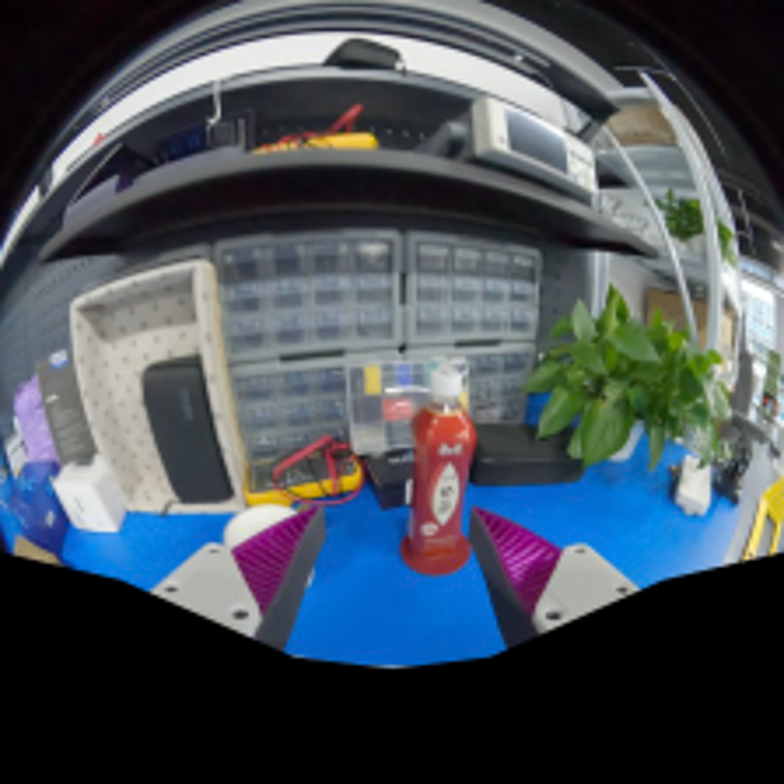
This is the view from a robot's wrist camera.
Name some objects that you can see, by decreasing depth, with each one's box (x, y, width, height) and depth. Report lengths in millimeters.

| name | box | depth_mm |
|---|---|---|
| clear plastic drawer cabinet | [406, 234, 136, 109] | 484 |
| black box | [469, 424, 115, 62] | 436 |
| clear plastic drawer cabinet | [217, 231, 185, 133] | 433 |
| yellow multimeter | [245, 455, 115, 53] | 420 |
| black box | [364, 448, 49, 63] | 419 |
| black speaker | [144, 357, 87, 147] | 321 |
| white round object | [224, 504, 74, 46] | 286 |
| yellow multimeter | [252, 133, 126, 21] | 279 |
| red bottle | [402, 364, 74, 210] | 253 |

